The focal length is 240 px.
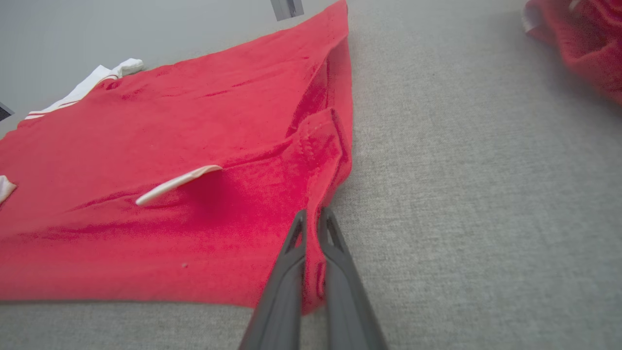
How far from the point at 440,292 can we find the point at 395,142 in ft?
0.26

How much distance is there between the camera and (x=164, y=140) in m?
0.18

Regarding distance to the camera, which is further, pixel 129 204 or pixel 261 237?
pixel 129 204

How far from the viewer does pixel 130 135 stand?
0.20 metres

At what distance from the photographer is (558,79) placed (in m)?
0.14

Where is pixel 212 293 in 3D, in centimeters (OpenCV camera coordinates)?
(-4.5, 4.6, 11.0)

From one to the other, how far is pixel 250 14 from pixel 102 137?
532 millimetres

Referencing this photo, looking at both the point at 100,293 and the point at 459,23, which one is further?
the point at 459,23

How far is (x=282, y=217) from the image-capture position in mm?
119

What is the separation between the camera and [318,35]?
0.21 m

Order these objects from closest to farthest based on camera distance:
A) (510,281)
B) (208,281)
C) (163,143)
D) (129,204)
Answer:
(510,281)
(208,281)
(129,204)
(163,143)

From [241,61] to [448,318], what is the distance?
0.25 metres

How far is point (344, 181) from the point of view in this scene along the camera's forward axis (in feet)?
0.40

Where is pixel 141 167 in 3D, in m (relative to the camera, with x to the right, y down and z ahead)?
(-0.119, -0.019, 0.167)

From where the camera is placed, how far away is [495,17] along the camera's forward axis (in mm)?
189

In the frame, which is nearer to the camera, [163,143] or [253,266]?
[253,266]

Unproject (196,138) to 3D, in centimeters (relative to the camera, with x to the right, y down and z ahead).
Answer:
(-8.1, -4.0, 17.2)

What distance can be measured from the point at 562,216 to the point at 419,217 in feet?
0.19

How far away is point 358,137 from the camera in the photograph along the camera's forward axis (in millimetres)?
139

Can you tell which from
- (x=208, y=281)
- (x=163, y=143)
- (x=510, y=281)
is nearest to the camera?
(x=510, y=281)

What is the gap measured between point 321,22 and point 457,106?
15.1 centimetres

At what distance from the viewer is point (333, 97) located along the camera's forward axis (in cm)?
16.1

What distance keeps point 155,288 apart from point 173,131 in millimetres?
119
